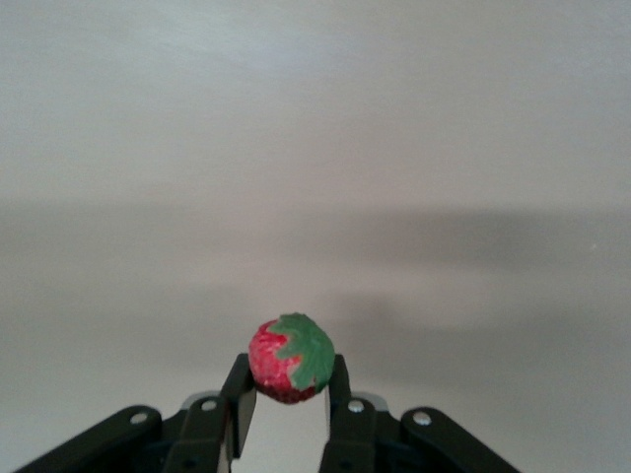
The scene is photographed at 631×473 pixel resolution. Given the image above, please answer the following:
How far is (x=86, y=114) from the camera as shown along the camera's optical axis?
0.703ft

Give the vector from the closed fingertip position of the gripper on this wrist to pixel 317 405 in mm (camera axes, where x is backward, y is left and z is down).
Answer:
(-87, -11, 51)

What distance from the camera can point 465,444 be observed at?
98mm

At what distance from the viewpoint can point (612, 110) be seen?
18.5 centimetres

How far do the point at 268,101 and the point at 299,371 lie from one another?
0.140m

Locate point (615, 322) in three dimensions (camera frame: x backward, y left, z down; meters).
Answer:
(-0.213, -0.168, 0.048)

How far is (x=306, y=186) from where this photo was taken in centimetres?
21.2

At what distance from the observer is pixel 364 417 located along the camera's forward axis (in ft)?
0.369

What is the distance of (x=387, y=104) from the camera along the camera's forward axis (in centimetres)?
19.6

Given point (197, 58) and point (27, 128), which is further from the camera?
point (27, 128)

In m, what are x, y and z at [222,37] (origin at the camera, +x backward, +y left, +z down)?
(-0.196, 0.049, -0.103)

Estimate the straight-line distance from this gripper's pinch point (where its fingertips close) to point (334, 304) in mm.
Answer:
71

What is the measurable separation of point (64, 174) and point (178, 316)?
0.359 ft

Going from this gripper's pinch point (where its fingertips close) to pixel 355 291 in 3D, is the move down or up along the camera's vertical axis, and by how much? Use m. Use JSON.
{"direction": "up", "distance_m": 0.028}

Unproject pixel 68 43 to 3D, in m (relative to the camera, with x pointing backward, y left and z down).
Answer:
(-0.205, 0.135, -0.105)

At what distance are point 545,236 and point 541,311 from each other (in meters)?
0.045

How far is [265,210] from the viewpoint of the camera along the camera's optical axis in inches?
8.58

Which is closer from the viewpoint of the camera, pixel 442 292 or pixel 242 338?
pixel 442 292

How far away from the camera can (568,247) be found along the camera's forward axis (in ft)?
0.673

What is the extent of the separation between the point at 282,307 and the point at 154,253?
3.35 inches

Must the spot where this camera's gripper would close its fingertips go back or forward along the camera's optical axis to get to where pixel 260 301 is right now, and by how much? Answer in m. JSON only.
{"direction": "forward", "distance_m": 0.070}

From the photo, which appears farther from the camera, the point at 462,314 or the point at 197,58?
the point at 462,314

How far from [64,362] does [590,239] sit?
1.109 feet

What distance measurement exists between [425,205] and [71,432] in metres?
0.298

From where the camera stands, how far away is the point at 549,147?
7.59 inches
